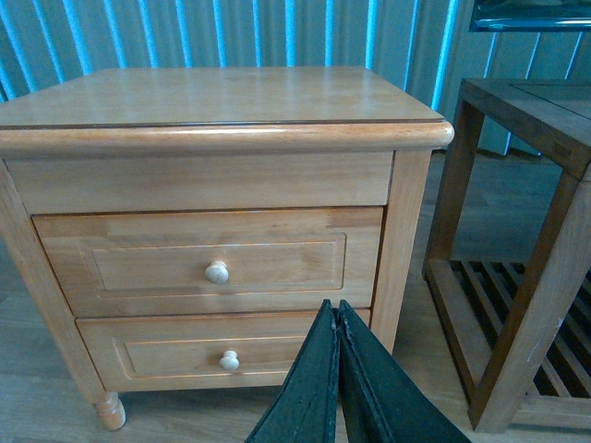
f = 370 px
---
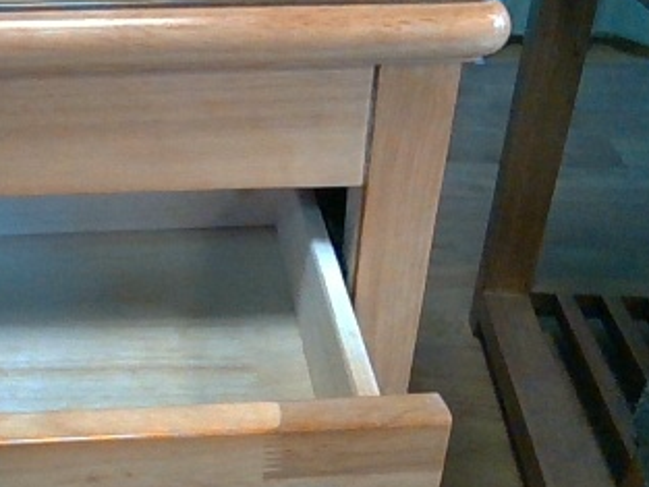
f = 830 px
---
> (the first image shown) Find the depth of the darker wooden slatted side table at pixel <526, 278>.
0.46 m.
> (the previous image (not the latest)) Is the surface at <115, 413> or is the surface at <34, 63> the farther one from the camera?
The surface at <34, 63> lies farther out.
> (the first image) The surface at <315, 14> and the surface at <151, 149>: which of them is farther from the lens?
It's the surface at <315, 14>.
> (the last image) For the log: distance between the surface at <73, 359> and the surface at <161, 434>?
My estimate is 0.19 m.
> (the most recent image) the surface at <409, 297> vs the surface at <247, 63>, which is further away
The surface at <409, 297>, I'd say.
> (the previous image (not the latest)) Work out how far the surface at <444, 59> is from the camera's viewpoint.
Somewhere near 1.50 m.
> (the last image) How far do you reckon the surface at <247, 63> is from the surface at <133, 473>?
Just about 0.17 m.
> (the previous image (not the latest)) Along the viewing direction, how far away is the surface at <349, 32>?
1.46 m.
